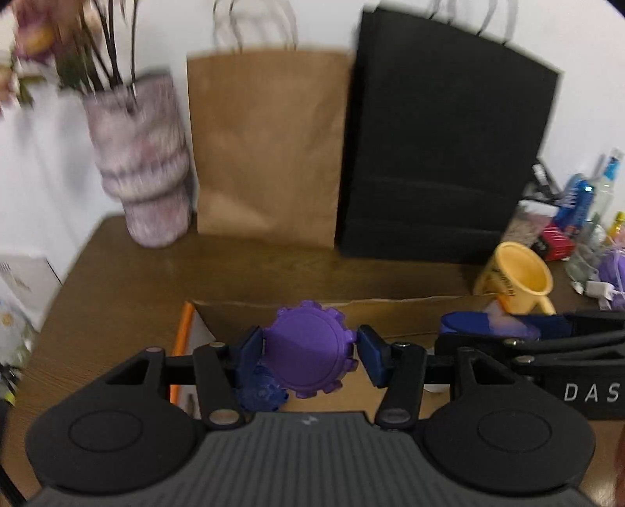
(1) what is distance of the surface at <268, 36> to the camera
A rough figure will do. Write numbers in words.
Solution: Twenty-nine centimetres
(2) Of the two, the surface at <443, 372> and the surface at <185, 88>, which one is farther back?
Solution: The surface at <185, 88>
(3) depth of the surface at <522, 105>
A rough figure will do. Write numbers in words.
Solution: Twenty-four centimetres
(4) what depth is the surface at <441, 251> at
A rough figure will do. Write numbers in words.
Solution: Forty centimetres
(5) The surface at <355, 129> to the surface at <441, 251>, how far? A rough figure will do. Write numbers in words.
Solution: Twenty-two centimetres
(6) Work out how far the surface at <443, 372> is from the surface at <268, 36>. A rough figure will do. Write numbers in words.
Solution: Forty centimetres
